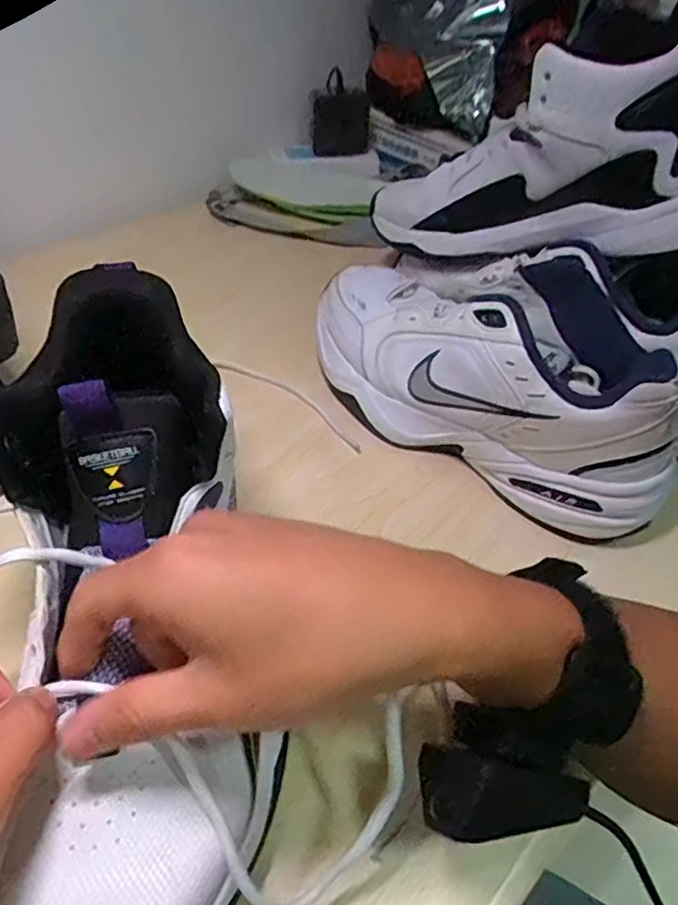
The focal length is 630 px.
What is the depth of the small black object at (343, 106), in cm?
70.2
